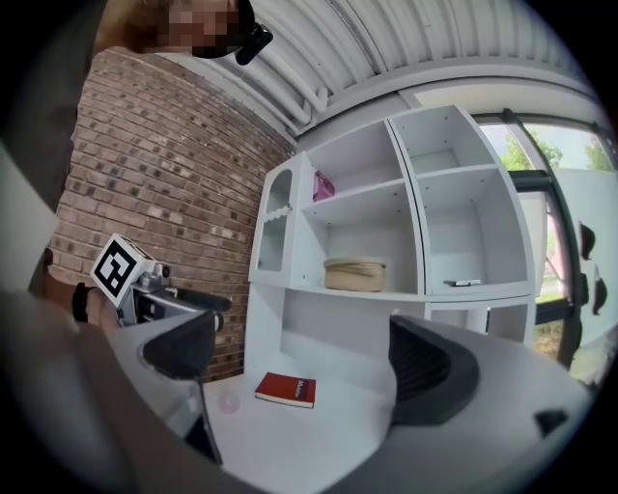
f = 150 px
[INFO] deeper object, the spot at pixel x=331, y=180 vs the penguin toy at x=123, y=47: not in the image
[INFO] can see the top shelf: Y
